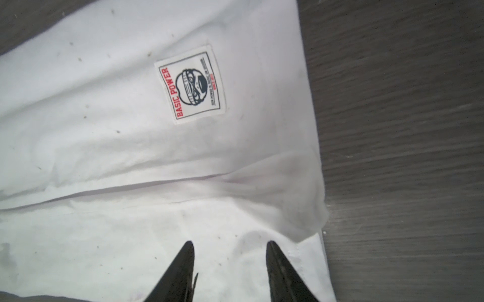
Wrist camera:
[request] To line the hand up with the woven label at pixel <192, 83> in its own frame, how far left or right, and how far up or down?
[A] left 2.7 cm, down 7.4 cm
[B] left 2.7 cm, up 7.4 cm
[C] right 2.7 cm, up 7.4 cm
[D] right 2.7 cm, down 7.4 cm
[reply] [B] left 2.7 cm, up 7.4 cm
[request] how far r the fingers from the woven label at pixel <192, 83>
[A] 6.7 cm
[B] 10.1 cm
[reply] [B] 10.1 cm
